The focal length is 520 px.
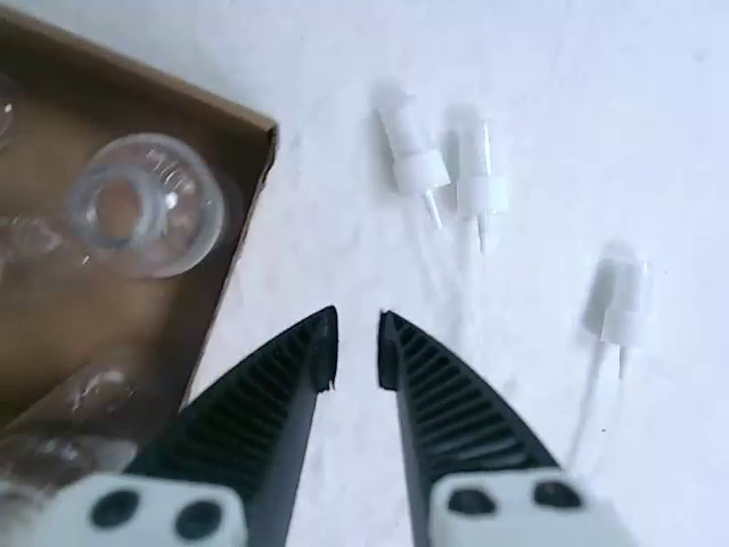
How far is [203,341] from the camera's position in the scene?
23.8 centimetres

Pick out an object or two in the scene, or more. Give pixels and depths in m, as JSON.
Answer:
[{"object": "box", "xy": [246, 227], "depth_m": 0.220}, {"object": "table", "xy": [638, 115], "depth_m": 0.269}]

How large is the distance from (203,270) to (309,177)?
0.066 metres

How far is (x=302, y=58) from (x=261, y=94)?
0.026 meters

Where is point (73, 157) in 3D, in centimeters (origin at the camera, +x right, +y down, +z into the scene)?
(-12.6, -4.8, 23.0)

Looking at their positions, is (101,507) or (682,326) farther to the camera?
(682,326)

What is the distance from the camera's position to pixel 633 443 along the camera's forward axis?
27.8 centimetres

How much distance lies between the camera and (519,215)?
26.2 cm

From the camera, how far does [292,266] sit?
0.813 feet

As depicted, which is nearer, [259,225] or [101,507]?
[101,507]

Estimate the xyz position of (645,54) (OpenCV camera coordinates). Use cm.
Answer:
(14.9, -11.0, 26.8)

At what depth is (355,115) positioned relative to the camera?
24.9cm

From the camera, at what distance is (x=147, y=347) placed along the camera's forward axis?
238 millimetres

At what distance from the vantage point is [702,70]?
0.896 ft

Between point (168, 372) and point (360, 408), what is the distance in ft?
0.306

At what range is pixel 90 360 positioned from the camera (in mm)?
235

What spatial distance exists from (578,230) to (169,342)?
0.209 metres

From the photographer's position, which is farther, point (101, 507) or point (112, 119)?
point (112, 119)
